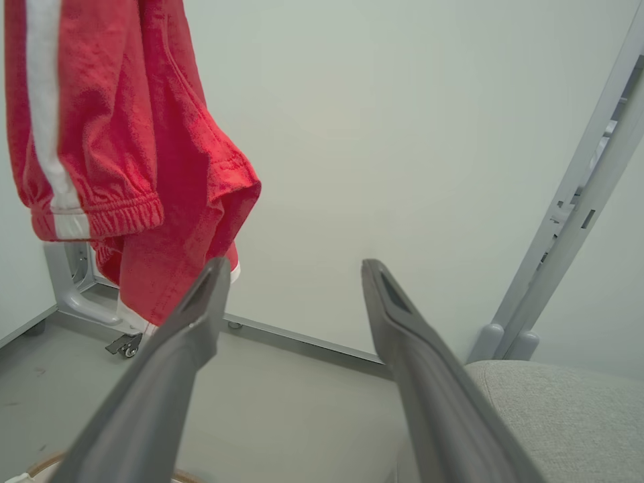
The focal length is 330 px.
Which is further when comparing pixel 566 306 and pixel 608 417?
pixel 566 306

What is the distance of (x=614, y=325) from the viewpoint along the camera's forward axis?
2.196ft

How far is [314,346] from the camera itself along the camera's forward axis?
0.873 meters

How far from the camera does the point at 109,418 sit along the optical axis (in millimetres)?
56

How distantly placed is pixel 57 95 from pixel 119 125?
26 millimetres

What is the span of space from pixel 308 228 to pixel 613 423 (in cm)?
50.7

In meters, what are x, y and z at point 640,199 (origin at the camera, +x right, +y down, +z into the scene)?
(0.527, -0.070, 0.583)

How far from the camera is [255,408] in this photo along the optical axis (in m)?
0.666

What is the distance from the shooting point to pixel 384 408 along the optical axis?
741 millimetres

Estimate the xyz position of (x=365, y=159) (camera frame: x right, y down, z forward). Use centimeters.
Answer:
(8.0, -15.0, 61.6)

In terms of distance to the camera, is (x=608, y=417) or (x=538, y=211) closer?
(x=608, y=417)

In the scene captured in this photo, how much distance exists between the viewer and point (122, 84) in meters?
0.138

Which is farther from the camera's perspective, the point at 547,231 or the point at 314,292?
the point at 314,292

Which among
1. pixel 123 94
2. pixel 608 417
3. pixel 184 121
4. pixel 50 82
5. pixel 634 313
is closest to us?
pixel 50 82

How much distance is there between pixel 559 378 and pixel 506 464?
455 millimetres

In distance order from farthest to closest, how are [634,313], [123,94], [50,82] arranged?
1. [634,313]
2. [123,94]
3. [50,82]

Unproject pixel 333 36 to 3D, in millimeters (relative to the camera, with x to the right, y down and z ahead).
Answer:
(20, -337, 542)

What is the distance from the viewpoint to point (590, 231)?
0.613 meters

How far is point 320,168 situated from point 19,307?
66.7 centimetres

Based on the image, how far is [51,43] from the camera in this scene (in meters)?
0.113

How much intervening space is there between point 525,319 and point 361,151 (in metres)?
0.463

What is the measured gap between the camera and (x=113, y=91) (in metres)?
0.132

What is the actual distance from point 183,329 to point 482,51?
62.0cm
